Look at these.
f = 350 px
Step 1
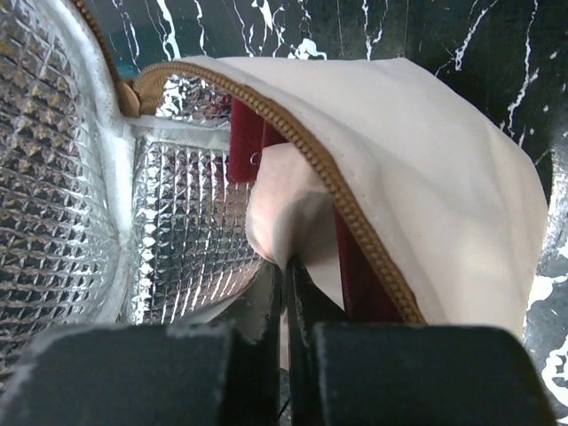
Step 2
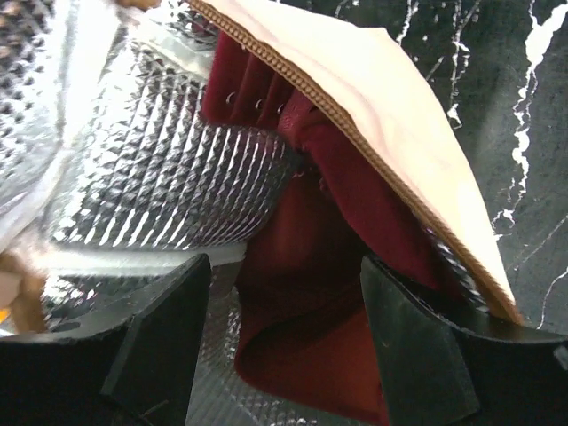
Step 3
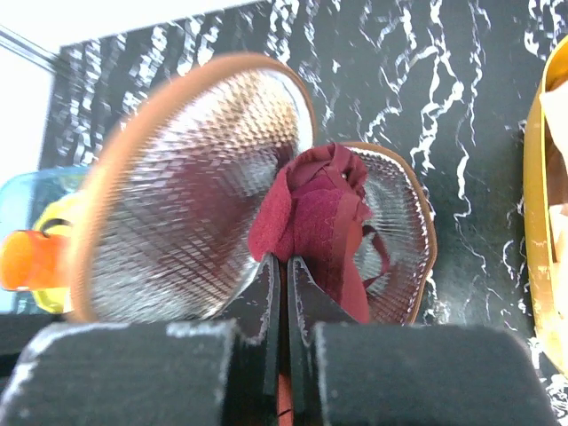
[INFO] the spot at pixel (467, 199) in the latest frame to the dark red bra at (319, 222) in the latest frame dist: 0.32 m.
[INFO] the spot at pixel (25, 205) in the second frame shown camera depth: 0.11 m.
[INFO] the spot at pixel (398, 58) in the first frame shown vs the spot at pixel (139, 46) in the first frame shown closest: The spot at pixel (398, 58) in the first frame shown.
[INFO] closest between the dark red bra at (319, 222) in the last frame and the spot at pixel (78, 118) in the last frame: The dark red bra at (319, 222) in the last frame.
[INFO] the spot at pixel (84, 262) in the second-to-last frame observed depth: 0.11 m.
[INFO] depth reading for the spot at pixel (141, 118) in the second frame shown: 0.11 m.
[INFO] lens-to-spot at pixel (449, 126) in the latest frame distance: 0.41 m.
